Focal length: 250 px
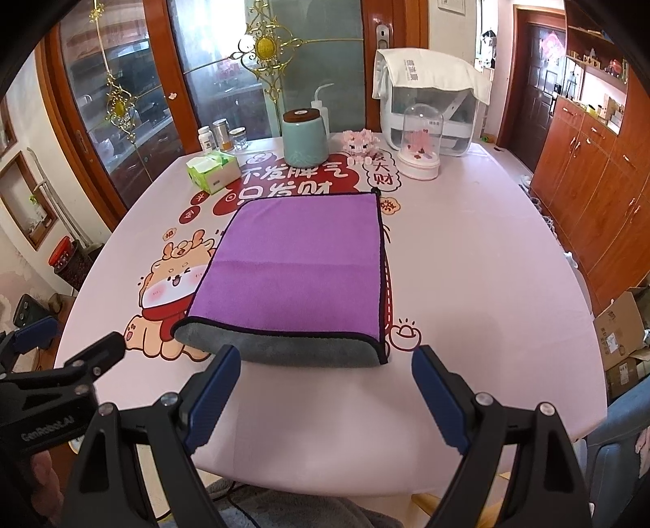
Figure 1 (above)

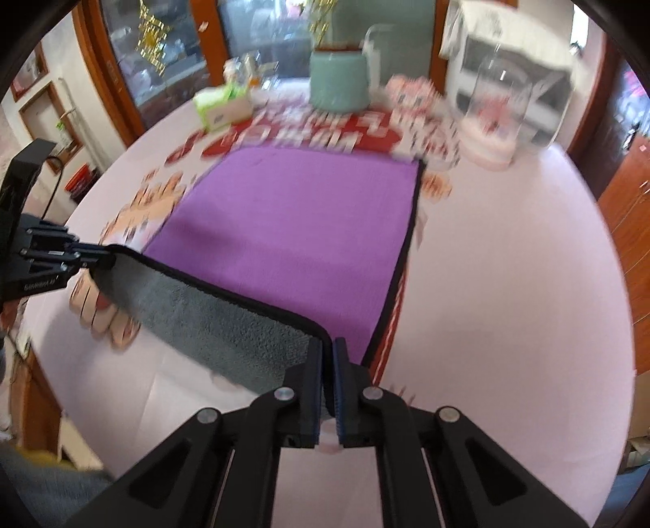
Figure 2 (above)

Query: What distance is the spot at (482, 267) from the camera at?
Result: 0.216 metres.
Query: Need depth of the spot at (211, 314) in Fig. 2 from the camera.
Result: 0.179 metres.
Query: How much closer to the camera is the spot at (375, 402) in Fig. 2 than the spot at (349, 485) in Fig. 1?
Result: 0.129 metres.
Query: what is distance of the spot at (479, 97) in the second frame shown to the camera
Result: 0.254 metres.
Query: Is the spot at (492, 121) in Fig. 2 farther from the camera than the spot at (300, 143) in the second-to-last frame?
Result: No.
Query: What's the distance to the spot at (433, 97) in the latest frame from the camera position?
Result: 0.321 metres.
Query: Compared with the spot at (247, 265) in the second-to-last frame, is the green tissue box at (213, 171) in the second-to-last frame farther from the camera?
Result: Yes.
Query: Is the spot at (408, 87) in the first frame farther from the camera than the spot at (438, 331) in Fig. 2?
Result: Yes.
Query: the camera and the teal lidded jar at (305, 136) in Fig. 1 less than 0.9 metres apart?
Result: Yes.
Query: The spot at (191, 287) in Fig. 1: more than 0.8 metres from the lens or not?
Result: No.
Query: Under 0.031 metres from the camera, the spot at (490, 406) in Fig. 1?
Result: No.
